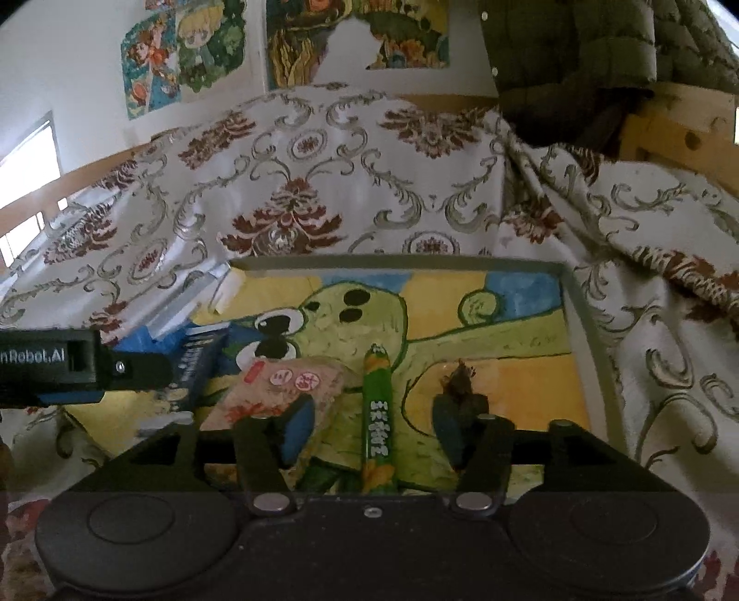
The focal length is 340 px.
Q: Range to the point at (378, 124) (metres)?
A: ~0.512m
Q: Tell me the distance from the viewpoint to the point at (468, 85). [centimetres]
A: ~81.1cm
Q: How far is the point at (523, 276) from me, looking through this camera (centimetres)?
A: ~28.0cm
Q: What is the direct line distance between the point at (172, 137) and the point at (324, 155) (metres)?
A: ~0.630m
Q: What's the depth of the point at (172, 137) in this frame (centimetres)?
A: ~76.6cm
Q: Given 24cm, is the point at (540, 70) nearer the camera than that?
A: no
